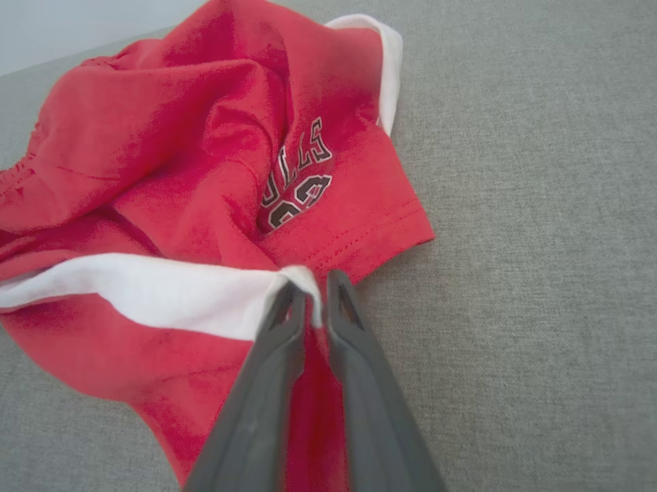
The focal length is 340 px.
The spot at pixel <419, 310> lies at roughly 138 millimetres from the camera.
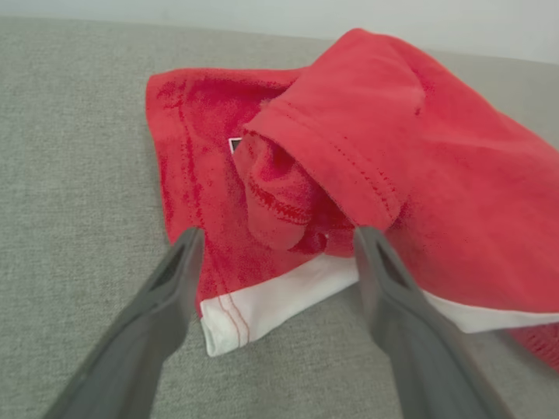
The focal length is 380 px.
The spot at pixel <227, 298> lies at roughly 163 millimetres from the camera.
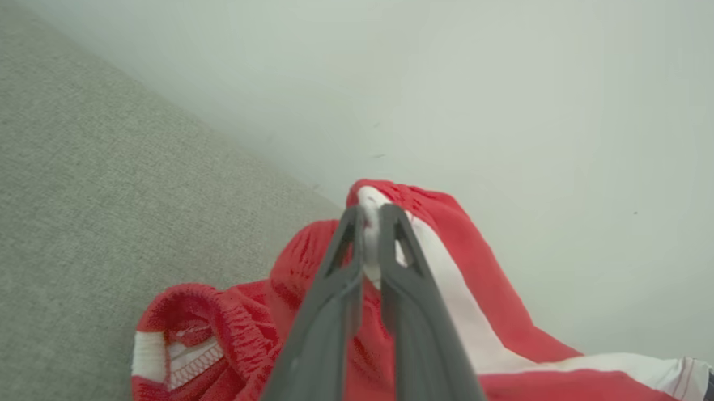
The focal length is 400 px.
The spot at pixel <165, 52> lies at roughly 430 millimetres from the camera.
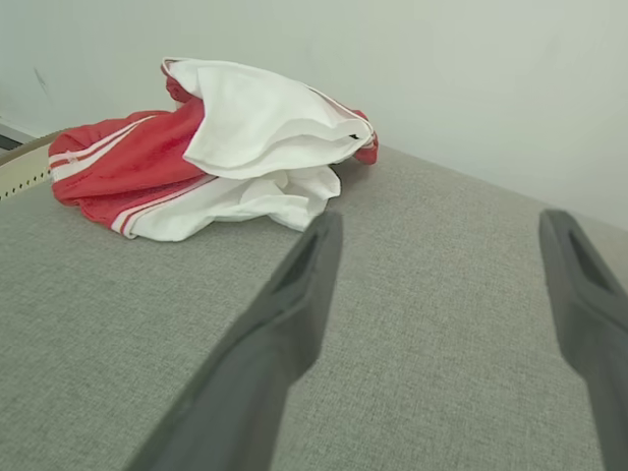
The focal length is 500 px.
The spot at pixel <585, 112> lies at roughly 581 millimetres from the camera.
